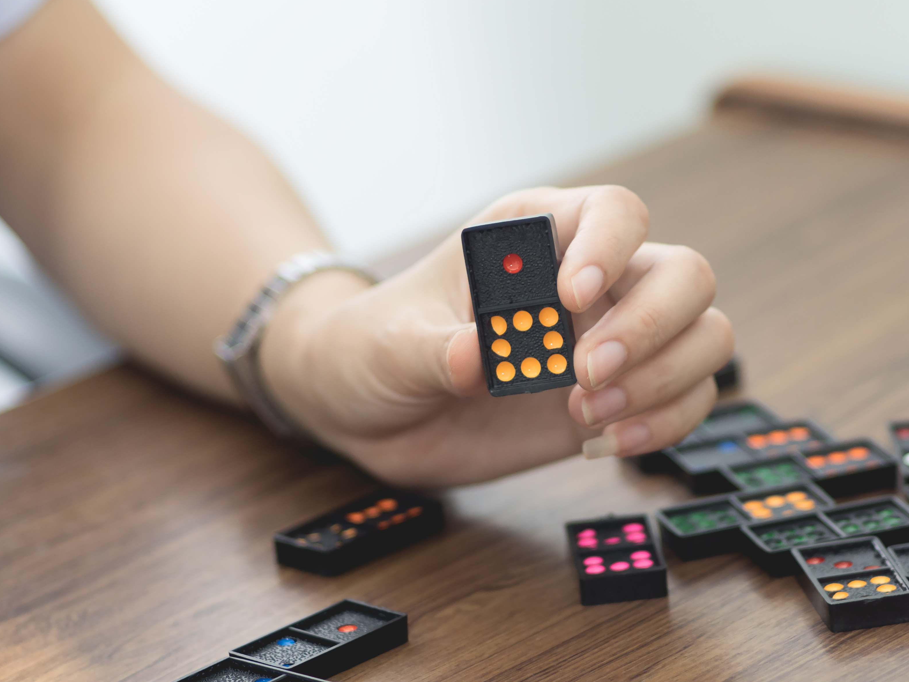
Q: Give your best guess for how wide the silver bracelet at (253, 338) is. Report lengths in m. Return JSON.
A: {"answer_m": 0.056}
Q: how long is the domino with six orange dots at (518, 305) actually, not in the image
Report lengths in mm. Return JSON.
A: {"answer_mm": 48}
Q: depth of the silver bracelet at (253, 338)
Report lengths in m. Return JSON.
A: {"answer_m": 0.758}
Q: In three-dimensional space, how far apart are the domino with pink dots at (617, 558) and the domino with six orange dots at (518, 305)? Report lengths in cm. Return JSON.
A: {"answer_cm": 7.9}
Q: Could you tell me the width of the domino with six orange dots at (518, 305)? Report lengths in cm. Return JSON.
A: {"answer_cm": 2.3}
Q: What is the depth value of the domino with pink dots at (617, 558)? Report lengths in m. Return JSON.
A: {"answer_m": 0.657}
